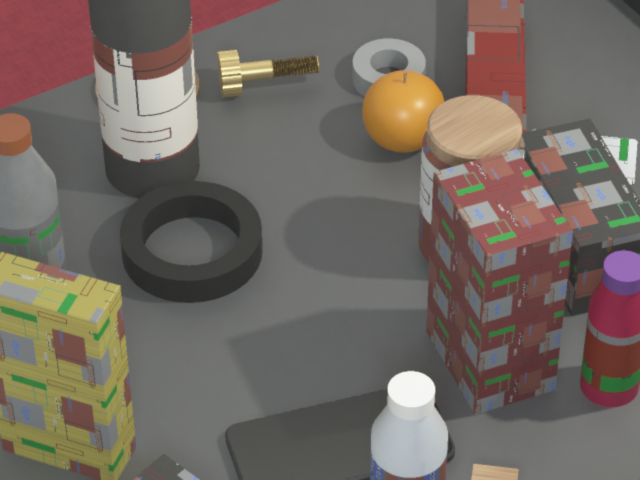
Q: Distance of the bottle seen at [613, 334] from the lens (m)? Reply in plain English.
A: 1.51m or so.
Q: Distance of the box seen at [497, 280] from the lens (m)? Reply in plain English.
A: Close to 1.47m.
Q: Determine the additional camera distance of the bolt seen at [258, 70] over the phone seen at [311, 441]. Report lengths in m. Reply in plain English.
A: The bolt seen at [258, 70] is 0.26m farther back.
